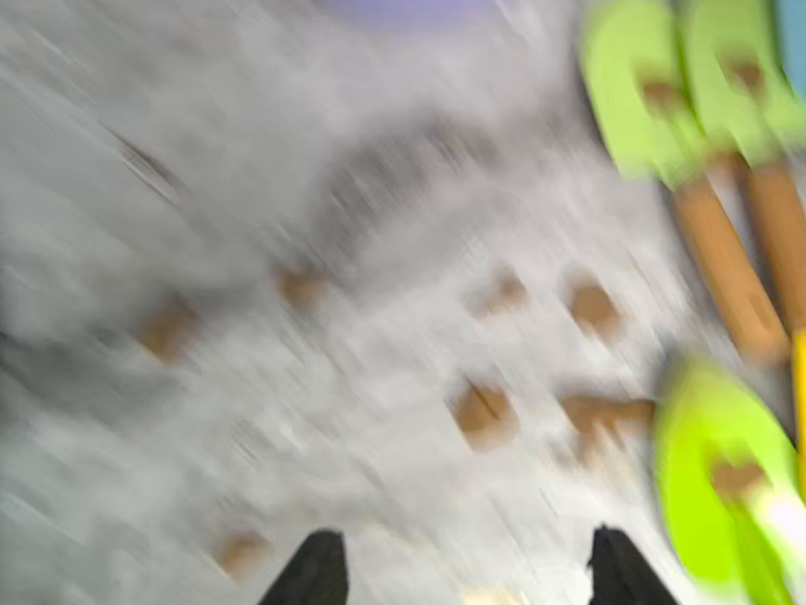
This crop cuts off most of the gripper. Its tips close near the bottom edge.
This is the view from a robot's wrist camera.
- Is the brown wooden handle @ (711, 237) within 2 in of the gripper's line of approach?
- No.
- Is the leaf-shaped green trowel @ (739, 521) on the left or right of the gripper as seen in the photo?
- Right.
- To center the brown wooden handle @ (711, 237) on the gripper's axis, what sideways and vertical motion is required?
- 4.5 in right; 0.9 in down.
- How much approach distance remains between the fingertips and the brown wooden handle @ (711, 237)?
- 7.0 in.
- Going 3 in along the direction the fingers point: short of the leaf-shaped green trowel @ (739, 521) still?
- Yes.
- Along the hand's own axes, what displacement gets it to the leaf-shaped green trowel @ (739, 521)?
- 4.9 in right; 5.3 in down; 4.6 in forward.
